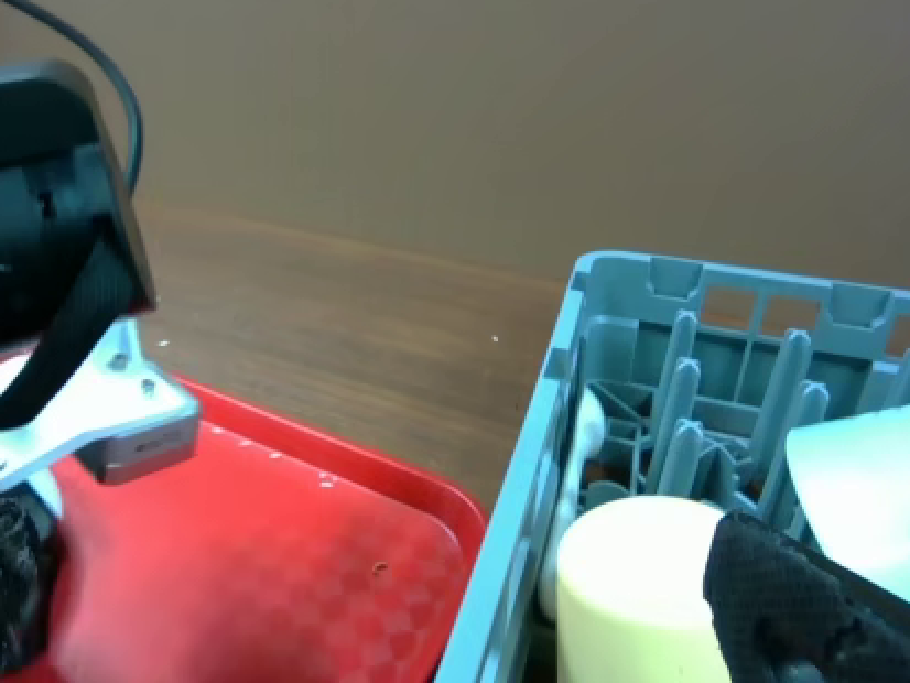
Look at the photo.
Q: How far laterally do the gripper fingers have to travel to be aligned with the yellow cup? Roughly is fine. Tell me briefly.
A: Best guess: 3 inches right.
Q: In which direction and by how much should the end effector translate sideways to align with the red tray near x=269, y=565? Roughly is fine. Answer in a sentence.
A: My estimate is 2 inches left.
Q: Tell me how far into the scene the yellow cup sits, measured from the camera. Roughly is fine. Answer in a sentence.
A: It's about 7 inches away.
Q: What is the forward (approach-axis) distance from the jaw tips to the red tray? Roughly is fine. Tell me briefly.
A: Approx. 7 inches.
